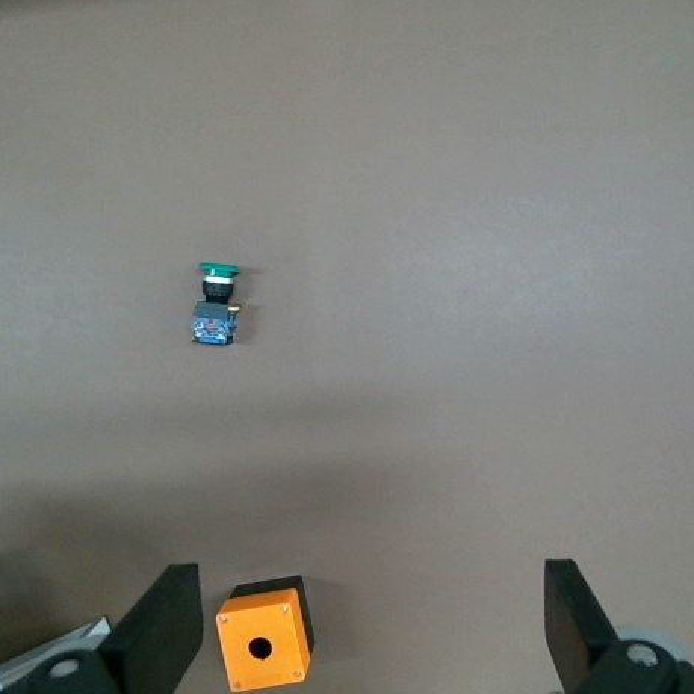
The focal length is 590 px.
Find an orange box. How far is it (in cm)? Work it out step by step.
Pixel: (265, 629)
Endpoints: (256, 582), (275, 685)
Apparent size = sqrt((275 - 256)**2 + (685 - 582)**2) = 105 px
Actual size ~ 9.7 cm
Distance from the camera = focal length * actual size / apparent size = 590 * 9.7 / 105 = 54.5 cm
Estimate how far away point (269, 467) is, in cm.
60.0
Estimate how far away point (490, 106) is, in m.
0.577
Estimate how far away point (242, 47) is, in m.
0.573
